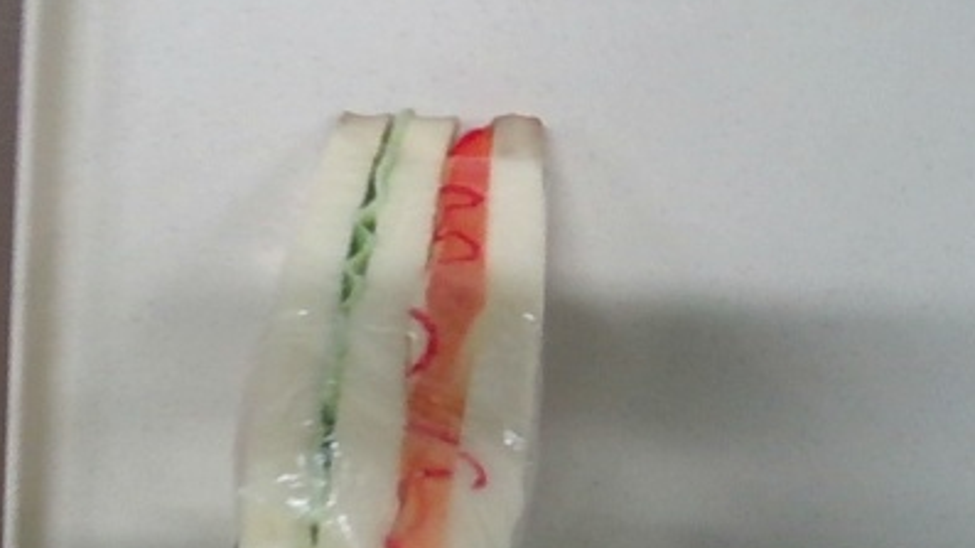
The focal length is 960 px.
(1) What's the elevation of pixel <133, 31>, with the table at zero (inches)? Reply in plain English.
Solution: It's 0.0 in up.
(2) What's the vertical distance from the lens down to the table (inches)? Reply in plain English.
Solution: The camera is at 8.8 in.
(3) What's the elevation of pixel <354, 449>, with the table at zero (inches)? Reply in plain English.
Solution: Its height is 2.8 in.
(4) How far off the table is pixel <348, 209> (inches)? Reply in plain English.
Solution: It's 1.1 in up.
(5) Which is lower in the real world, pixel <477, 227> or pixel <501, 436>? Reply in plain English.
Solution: Pixel <477, 227> is lower.
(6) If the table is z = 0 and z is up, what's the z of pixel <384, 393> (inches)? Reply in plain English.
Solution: It's 2.4 in up.
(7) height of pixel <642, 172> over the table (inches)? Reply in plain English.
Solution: Its height is 0.0 in.
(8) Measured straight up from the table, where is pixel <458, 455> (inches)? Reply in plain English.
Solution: It's 2.6 in up.
